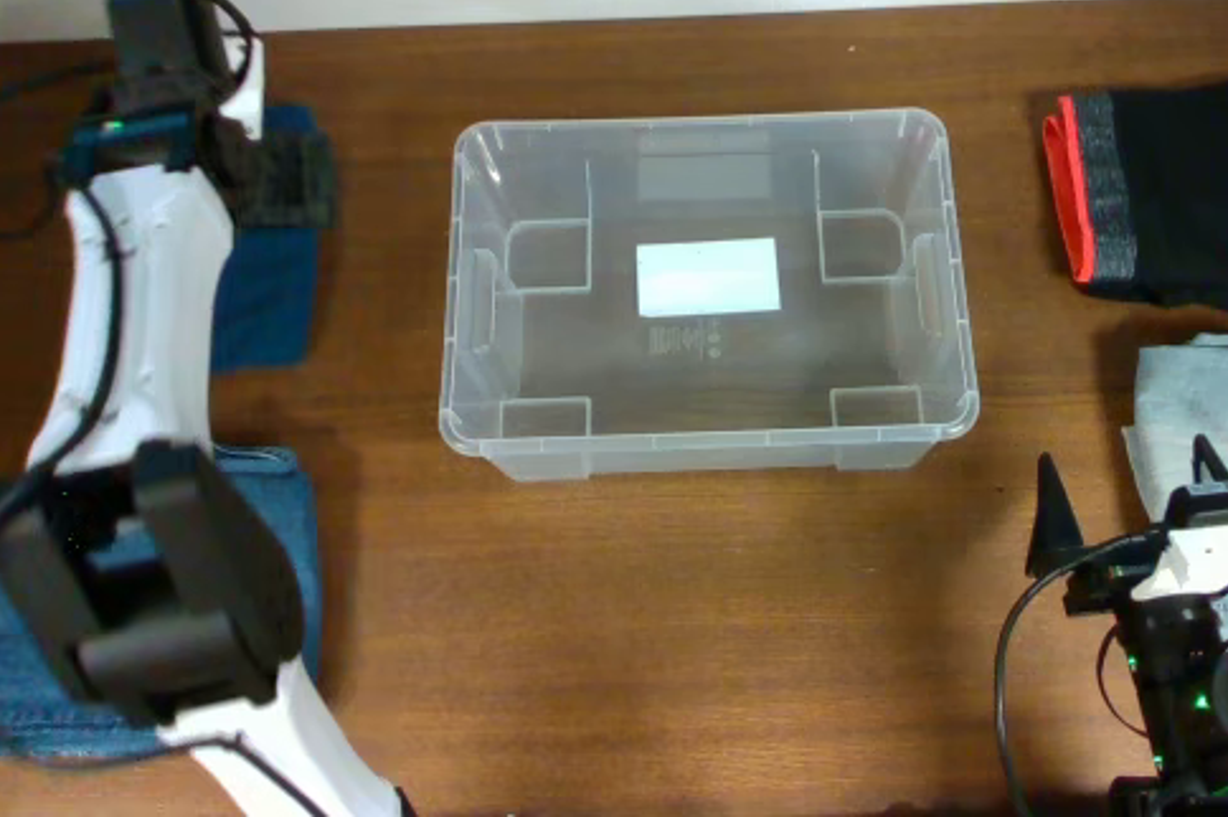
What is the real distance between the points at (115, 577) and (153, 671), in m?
0.046
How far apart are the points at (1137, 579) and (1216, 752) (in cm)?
11.0
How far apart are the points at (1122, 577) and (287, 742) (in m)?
0.475
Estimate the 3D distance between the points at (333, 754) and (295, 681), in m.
0.067
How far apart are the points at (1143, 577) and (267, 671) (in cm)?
49.0
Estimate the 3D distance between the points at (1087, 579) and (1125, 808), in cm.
14.2
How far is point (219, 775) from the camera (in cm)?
57.0
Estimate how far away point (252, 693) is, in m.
0.525
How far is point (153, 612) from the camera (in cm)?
50.0
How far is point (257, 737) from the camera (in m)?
0.553
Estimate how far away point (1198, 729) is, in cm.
62.6
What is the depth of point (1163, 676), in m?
0.683
